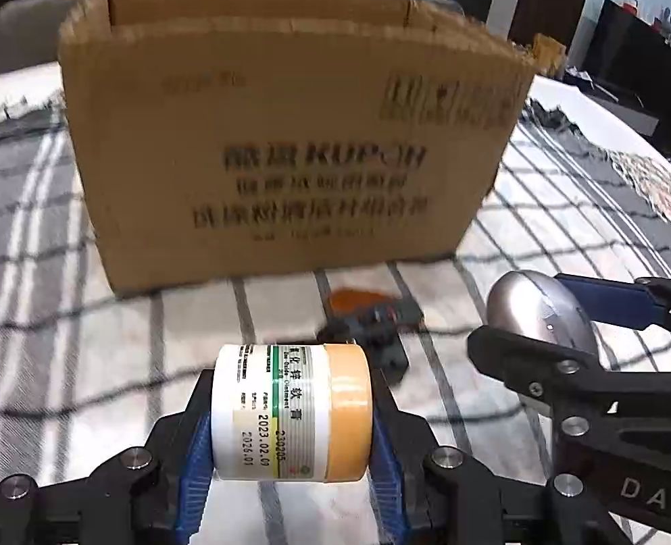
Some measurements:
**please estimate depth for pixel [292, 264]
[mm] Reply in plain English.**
Relative to the camera, pixel [292, 264] sits at a depth of 243 mm.

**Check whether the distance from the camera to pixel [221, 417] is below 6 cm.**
no

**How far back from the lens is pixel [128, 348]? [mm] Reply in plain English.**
The estimated depth of pixel [128, 348] from the camera is 196 mm.

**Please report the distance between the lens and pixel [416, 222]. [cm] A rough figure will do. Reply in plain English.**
Pixel [416, 222] lies at roughly 25 cm from the camera.

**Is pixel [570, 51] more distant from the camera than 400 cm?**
no

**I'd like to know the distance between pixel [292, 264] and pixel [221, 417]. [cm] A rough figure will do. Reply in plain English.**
Measured point to point, pixel [292, 264] and pixel [221, 417] are 16 cm apart.

